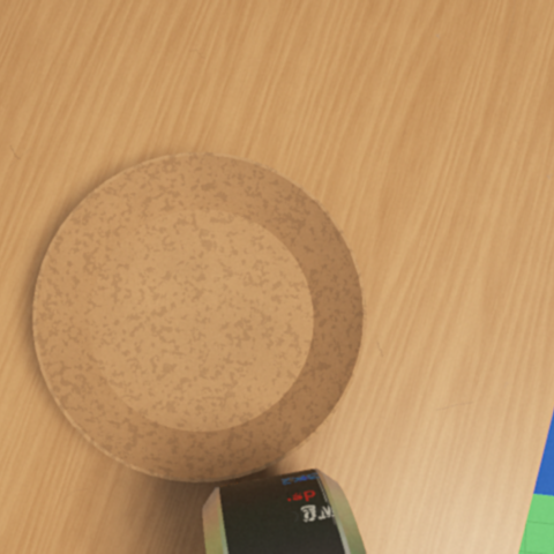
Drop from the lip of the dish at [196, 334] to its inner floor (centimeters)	1.4
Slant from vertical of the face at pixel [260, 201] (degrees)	45
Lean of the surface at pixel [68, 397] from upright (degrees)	42
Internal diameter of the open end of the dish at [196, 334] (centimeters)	9.9
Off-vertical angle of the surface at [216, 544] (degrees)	28
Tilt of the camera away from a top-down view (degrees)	12
